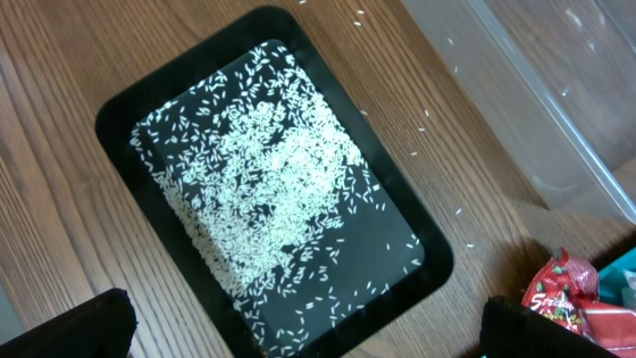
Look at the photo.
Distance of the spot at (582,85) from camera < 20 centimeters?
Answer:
No.
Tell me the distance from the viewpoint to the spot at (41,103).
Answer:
Around 32.8 centimeters.
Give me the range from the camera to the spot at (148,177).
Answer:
Around 32.1 centimeters.
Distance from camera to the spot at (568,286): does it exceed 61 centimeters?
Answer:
No.
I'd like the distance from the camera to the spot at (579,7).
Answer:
Around 35.9 centimeters.
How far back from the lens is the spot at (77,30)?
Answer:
Around 33.6 centimeters.
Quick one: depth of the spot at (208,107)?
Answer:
Around 33.1 centimeters.
